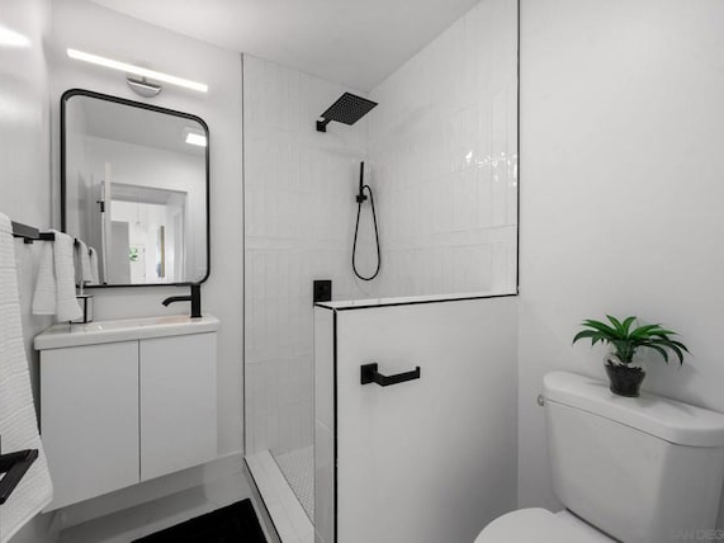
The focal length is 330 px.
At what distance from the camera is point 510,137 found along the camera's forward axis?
137 centimetres

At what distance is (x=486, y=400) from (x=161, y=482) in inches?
63.5

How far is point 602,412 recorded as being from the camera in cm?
93

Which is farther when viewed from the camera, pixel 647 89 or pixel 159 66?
pixel 159 66

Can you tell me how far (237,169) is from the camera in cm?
185

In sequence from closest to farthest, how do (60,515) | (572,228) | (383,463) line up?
1. (383,463)
2. (572,228)
3. (60,515)

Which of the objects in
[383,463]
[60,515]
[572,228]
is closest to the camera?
[383,463]

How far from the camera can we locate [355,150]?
2.22 metres

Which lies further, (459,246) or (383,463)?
(459,246)

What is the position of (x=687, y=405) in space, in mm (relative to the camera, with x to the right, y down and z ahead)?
(903, 371, 922)

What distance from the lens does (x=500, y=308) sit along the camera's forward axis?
51.1 inches

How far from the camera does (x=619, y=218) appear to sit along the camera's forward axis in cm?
108

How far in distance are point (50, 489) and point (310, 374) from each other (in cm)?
137

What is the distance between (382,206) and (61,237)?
61.6 inches

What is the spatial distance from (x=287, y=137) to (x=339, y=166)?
371 millimetres

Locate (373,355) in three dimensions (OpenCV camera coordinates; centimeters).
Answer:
(3, 24, 95)

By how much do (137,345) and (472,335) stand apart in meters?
1.31

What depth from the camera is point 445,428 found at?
1132 mm

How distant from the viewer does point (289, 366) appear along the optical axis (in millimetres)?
1981

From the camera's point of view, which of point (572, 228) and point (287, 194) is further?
point (287, 194)

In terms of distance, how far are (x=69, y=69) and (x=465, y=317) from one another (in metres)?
2.03

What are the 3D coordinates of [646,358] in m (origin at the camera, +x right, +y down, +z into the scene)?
(0.87, 0.27, 1.02)

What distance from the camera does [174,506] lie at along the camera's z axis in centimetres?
160
